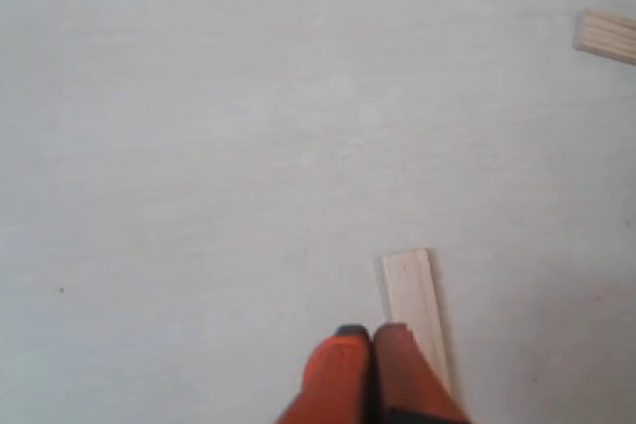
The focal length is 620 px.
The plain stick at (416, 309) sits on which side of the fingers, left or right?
right
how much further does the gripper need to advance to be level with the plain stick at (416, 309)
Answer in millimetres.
115
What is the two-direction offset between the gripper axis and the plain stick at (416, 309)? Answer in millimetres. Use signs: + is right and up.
[18, -54]
